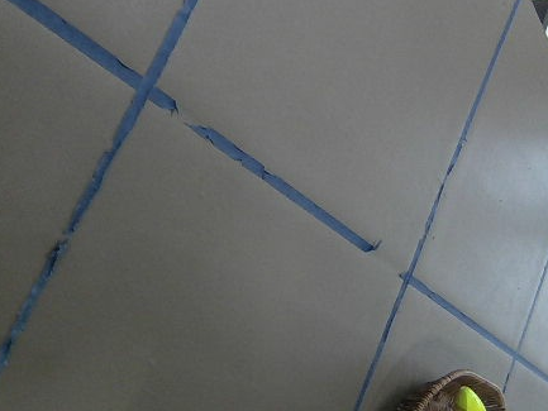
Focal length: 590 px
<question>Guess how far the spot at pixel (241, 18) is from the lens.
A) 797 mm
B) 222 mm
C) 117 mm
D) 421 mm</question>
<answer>D</answer>
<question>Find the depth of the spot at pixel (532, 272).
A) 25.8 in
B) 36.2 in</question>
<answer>B</answer>
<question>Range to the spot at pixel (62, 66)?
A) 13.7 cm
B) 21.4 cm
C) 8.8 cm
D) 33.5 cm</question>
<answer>D</answer>
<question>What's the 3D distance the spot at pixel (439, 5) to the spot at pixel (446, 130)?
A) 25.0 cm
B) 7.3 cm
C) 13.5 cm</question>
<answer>C</answer>
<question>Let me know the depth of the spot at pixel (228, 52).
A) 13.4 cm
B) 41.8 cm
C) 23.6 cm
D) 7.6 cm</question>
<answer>B</answer>
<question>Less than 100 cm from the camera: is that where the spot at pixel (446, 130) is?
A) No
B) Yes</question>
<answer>B</answer>
